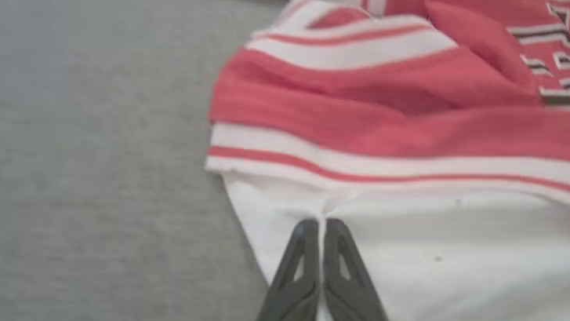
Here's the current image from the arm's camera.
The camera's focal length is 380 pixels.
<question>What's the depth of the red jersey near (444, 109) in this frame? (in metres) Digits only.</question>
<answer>0.141</answer>
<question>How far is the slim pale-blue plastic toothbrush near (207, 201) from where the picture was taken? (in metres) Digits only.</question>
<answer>Not in this picture.</answer>
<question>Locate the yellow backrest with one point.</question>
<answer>Not in view.</answer>
